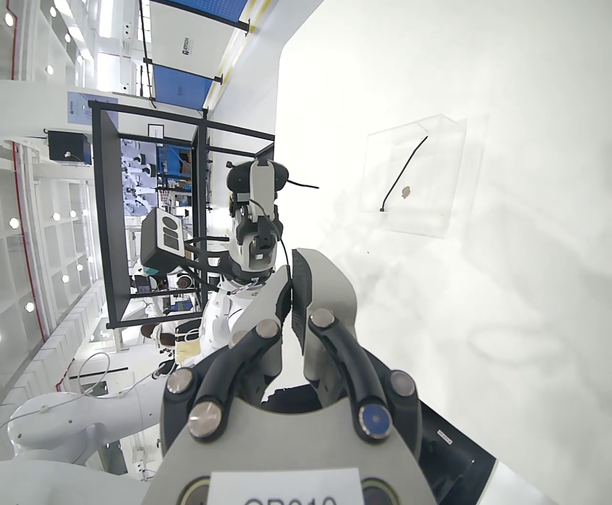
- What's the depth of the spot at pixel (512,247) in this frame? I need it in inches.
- 7.5 inches
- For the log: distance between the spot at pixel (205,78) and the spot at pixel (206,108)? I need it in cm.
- 76.4 centimeters
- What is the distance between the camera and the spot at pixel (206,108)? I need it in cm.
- 432.6 centimeters
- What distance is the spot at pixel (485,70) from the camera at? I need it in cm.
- 19.8 centimeters
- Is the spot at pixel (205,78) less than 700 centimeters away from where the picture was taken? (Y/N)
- Y
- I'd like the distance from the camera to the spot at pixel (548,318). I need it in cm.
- 17.0 centimeters
